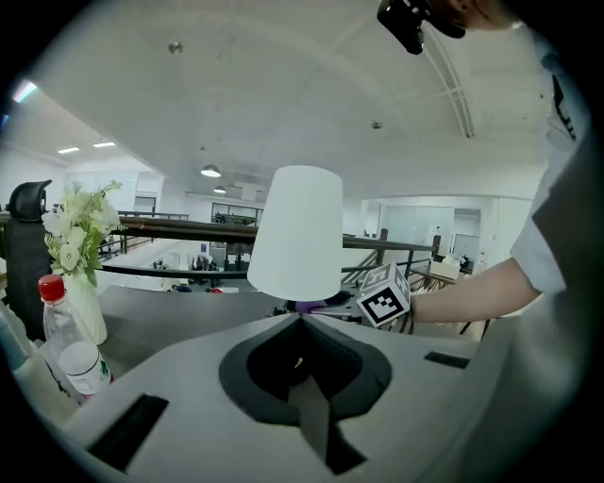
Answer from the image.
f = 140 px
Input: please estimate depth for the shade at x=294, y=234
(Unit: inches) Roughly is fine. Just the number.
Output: 7
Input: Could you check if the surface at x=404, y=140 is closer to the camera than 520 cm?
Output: Yes.
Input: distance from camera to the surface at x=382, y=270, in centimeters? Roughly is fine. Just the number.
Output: 23
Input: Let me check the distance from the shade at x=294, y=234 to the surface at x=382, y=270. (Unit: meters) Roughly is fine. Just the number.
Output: 0.18
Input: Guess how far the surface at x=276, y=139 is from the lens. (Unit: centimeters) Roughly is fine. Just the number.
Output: 337
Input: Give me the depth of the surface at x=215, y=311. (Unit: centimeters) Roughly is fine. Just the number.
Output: 39
